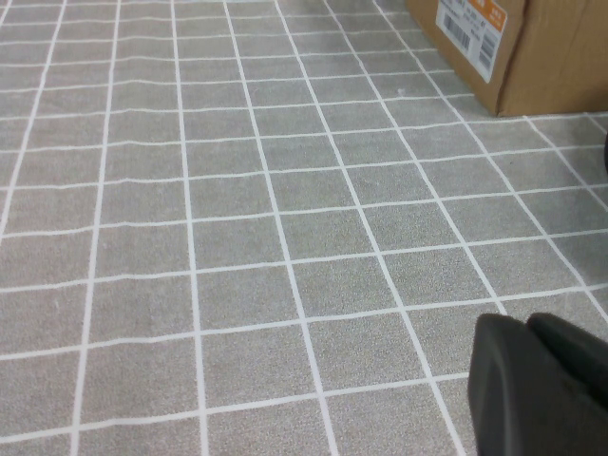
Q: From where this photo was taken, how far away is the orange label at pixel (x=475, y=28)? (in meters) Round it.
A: 0.48 m or so.
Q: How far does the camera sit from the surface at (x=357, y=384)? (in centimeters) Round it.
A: Roughly 28 cm from the viewpoint.
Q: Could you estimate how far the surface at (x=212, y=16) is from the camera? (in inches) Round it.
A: That's 24 in.
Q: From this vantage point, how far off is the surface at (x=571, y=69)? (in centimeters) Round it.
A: I'd estimate 44 cm.
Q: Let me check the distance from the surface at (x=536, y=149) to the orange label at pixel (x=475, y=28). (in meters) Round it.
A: Roughly 0.11 m.
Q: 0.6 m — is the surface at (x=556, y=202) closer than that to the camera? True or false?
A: True
